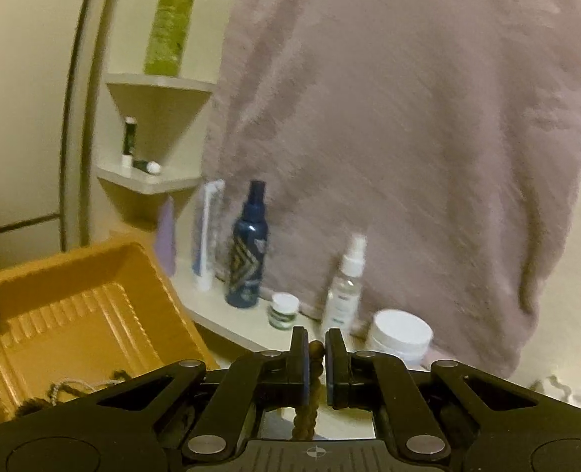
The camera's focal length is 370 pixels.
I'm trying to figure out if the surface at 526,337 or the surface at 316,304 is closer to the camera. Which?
surface at 526,337
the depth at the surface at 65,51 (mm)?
486
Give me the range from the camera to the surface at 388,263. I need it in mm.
382
